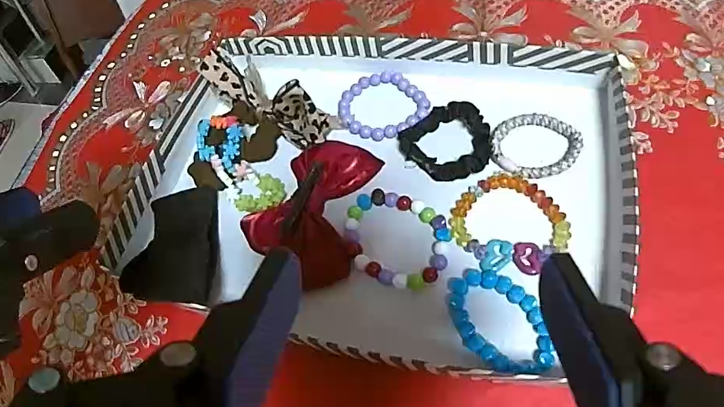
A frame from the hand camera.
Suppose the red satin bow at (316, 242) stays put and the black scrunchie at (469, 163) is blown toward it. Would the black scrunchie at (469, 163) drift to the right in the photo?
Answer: no
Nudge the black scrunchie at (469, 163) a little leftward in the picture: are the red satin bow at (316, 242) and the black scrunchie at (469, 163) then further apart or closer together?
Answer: closer together
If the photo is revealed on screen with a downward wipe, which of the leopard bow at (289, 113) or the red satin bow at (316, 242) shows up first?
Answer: the leopard bow
